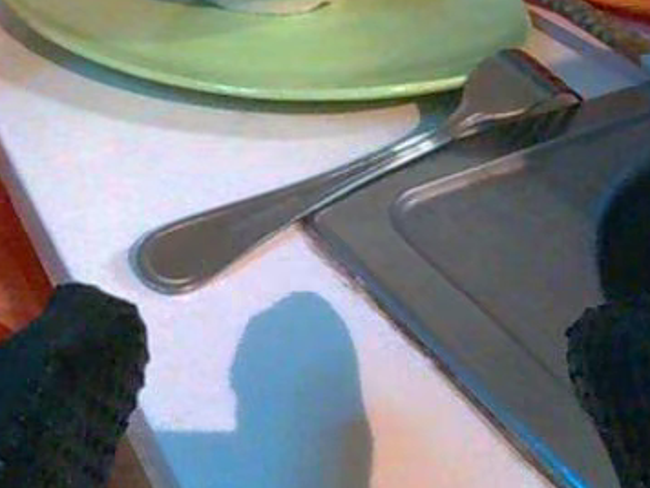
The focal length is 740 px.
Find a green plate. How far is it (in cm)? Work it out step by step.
Location: (283, 33)
Opposite edges: (17, 19), (526, 13)
Span in the image = sqrt((526 - 17)^2 + (19 - 13)^2) = 509 px
Real span ≈ 20.9 cm
Distance from the camera = focal length * real span / span in the image = 740 * 20.9 / 509 = 30.4 cm
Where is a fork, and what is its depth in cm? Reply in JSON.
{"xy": [340, 181], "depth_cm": 22.3}
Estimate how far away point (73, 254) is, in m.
0.204
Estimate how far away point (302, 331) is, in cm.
18.2
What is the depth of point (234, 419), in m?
0.163
